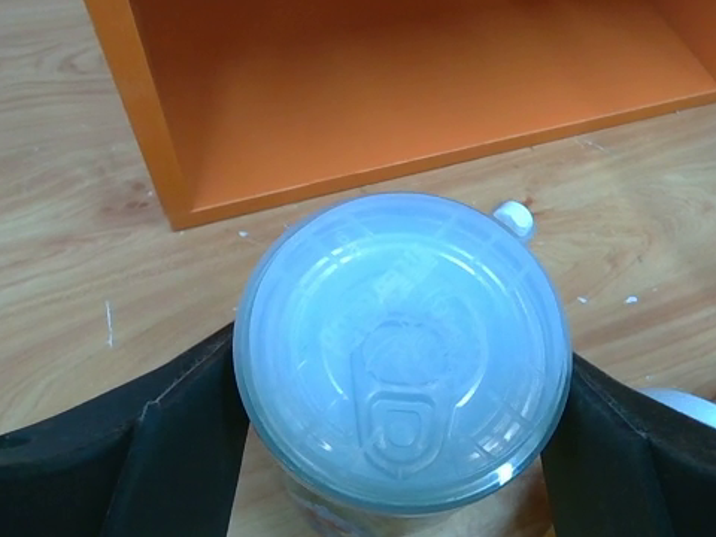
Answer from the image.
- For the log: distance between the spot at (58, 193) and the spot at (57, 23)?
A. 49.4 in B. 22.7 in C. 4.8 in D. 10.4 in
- C. 4.8 in
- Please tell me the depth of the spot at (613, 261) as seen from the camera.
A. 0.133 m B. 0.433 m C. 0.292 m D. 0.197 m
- C. 0.292 m
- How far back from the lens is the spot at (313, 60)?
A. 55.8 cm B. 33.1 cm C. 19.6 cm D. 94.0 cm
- B. 33.1 cm
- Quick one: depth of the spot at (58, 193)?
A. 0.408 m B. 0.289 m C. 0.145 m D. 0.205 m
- B. 0.289 m
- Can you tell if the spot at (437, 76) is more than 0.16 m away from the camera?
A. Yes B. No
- A. Yes
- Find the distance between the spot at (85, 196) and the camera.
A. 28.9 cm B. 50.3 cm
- A. 28.9 cm
